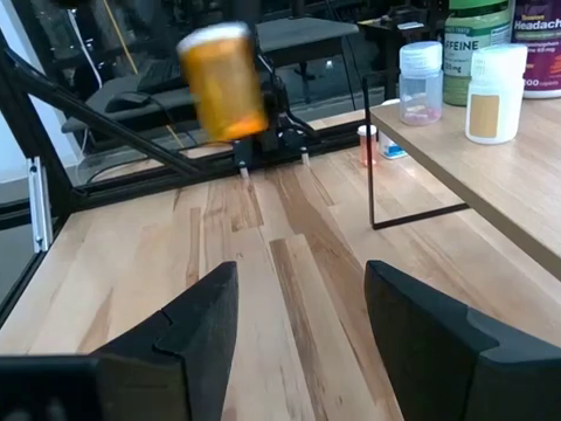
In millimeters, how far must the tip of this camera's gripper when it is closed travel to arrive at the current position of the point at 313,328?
256

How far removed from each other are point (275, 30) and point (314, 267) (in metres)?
1.025

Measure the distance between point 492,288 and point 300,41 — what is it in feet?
2.831

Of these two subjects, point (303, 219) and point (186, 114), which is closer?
point (303, 219)

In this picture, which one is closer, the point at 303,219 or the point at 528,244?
the point at 528,244

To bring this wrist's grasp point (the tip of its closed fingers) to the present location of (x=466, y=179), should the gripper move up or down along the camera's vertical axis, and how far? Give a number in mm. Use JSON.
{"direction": "up", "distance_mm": 39}

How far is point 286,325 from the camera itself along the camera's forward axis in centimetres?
35.7

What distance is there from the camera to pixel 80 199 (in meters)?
0.652

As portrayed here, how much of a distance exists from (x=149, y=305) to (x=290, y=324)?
0.539 ft

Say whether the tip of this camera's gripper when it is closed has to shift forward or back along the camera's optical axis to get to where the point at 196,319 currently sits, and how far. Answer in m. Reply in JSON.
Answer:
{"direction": "back", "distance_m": 0.040}

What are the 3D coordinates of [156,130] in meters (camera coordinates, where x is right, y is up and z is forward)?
(-0.333, 0.213, 1.004)

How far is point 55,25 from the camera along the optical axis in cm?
324.2

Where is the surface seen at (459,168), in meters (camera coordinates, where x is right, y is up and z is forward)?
(0.119, 0.028, 0.255)

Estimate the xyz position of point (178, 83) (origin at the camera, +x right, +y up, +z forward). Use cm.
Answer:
(-29.8, 36.8, 109.5)

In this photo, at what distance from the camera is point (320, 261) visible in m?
0.430

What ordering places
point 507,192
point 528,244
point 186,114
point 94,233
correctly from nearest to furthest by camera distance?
point 528,244 → point 507,192 → point 94,233 → point 186,114

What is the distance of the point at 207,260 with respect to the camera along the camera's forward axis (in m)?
0.469

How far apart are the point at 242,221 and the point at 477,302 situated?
1.001 ft

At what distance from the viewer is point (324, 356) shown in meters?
0.321

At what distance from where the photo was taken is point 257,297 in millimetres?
396

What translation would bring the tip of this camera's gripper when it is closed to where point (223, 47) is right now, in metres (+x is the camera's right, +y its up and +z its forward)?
(-0.046, 0.127, 0.140)

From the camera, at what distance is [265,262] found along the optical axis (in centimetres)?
44.5

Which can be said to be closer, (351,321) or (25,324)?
(351,321)

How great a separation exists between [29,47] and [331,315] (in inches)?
155.26

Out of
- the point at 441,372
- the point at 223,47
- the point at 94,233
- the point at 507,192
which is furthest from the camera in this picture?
the point at 94,233

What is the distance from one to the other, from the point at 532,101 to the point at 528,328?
0.627 ft

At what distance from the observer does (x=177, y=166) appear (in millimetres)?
668
